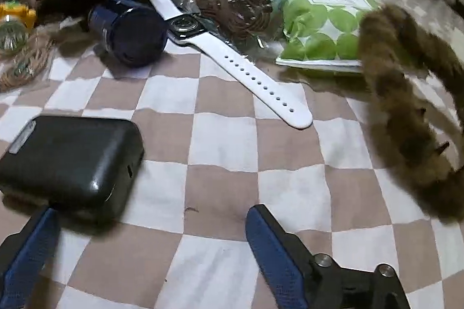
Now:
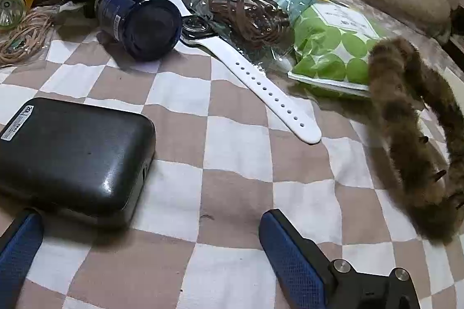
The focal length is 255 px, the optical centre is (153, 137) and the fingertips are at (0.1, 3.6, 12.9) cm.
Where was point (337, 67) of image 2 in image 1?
[326, 45]
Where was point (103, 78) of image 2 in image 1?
[99, 89]
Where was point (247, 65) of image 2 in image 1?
[236, 56]
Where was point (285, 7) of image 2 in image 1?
out of view
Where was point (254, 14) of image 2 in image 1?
[238, 5]
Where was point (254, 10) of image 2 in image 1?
[238, 1]
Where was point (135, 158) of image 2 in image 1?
[118, 159]
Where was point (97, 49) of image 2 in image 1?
[94, 62]
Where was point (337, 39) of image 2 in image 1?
[324, 17]
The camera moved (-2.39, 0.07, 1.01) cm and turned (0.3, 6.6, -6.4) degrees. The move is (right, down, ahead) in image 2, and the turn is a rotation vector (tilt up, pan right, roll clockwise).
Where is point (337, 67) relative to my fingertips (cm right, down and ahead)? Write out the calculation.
In image 1: (326, 45)
Lens distortion: too large to triangulate
Estimated depth ≈ 15.5 cm
Right of the camera ≈ 14.3 cm
Down from the camera ≈ -5.5 cm
From the fingertips = (right, down, depth) - fingertips = (14.3, -5.5, 15.5) - (0.1, 3.6, 12.9) = (14.2, -9.1, 2.6) cm
Between the fingers? no
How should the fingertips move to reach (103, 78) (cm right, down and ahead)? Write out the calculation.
In image 1: (99, 89)
Lens distortion: small
Without the rotation = (99, 89) rotated by (-0.3, -6.6, 6.4) degrees = (73, 81)
Disparity in x = 73 - 103 = -30 px
Pixels from centre = 73 - 153 = -80 px
Depth = (focal length · move right - pixels from centre · move ahead) / disparity = (255 · (-2.39) - (-80) · 1.01) / (-30) = (-609.45 - (-80.8)) / (-30) = -528.65 / (-30) = 17.6 cm
Right of the camera ≈ -3.6 cm
Down from the camera ≈ -4.2 cm
From the fingertips = (right, down, depth) - fingertips = (-3.6, -4.2, 17.6) - (0.1, 3.6, 12.9) = (-3.7, -7.8, 4.7) cm
Between the fingers? no
